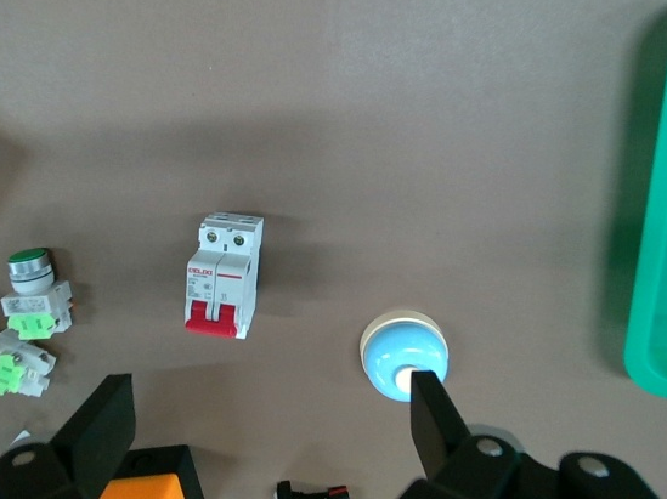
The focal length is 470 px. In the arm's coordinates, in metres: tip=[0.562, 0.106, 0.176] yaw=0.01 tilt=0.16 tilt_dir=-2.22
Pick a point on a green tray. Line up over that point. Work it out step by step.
Green tray: pixel (657, 334)
Spot straight below the gripper: (309, 231)
Error right in the picture ≈ 0.253 m
Error up in the picture ≈ -0.075 m
Picture right, in the arm's axes = (cos(yaw), sin(yaw)) = (cos(0.01), sin(0.01)) = (1.000, 0.010)
Picture up, in the arm's axes = (-sin(yaw), cos(yaw)) = (-0.010, 1.000)
Move = error right × picture right + error up × picture up = 0.253 × (1.000, 0.010) + (-0.075) × (-0.010, 1.000) = (0.254, -0.072) m
Goal = tip + move = (0.562, 0.106) + (0.254, -0.072) = (0.816, 0.034) m
Length of the move = √(0.254² + (-0.072)²) = 0.264 m
Lined up before the move (within 0.02 m)? 0.264 ≥ 0.02, so no
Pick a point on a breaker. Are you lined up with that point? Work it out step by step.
Breaker: pixel (222, 268)
Spot straight below the gripper: (309, 231)
Error right in the picture ≈ -0.048 m
Error up in the picture ≈ -0.005 m
Picture right, in the arm's axes = (cos(yaw), sin(yaw)) = (cos(0.01), sin(0.01)) = (1.000, 0.010)
Picture up, in the arm's axes = (-sin(yaw), cos(yaw)) = (-0.010, 1.000)
Move = error right × picture right + error up × picture up = -0.048 × (1.000, 0.010) + (-0.005) × (-0.010, 1.000) = (-0.048, -0.005) m
Goal = tip + move = (0.562, 0.106) + (-0.048, -0.005) = (0.514, 0.101) m
Length of the move = √((-0.048)² + (-0.005)²) = 0.048 m
Lined up (within 0.02 m)? 0.048 ≥ 0.02, so no
